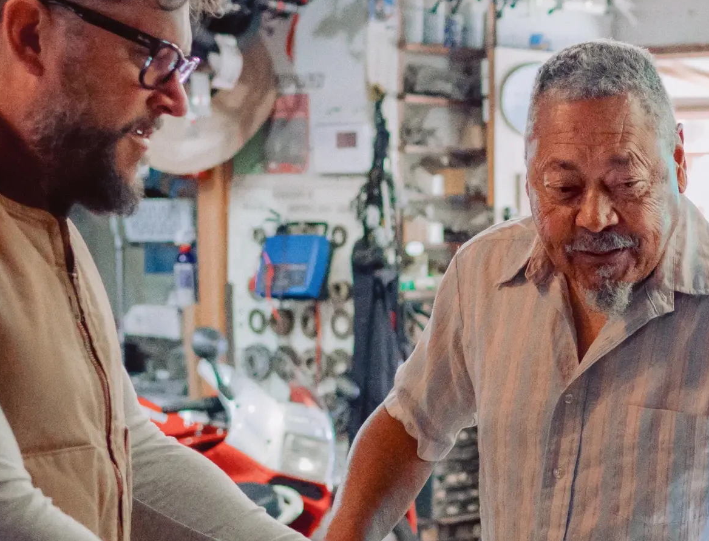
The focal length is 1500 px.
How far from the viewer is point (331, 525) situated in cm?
254

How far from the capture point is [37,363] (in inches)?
60.9

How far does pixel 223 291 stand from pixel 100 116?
22.5ft

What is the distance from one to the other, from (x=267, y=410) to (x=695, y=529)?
3.83 m

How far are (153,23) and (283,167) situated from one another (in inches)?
262

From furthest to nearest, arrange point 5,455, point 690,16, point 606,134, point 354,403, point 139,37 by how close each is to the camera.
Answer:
1. point 690,16
2. point 354,403
3. point 606,134
4. point 139,37
5. point 5,455

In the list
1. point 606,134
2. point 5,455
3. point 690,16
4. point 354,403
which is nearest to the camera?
point 5,455

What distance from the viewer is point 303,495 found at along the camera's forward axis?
545 centimetres

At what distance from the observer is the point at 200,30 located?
25.3ft

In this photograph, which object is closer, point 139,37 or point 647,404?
point 139,37

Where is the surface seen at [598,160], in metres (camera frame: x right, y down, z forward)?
(0.37, -0.17, 2.25)

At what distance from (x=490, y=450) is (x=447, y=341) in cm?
25

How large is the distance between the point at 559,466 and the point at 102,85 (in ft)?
3.48

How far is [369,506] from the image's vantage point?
2546 mm

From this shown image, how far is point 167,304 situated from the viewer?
870 centimetres

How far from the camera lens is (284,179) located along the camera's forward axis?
8.32 metres

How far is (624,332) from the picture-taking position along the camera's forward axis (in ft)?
7.62

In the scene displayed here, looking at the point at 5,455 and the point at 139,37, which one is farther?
the point at 139,37

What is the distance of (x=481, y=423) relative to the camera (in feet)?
8.08

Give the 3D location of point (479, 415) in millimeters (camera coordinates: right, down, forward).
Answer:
(209, 241, 2482)

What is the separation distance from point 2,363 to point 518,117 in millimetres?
7317

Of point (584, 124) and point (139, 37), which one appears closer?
point (139, 37)

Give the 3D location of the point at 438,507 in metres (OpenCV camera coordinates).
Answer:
(0.44, 1.26, 7.87)
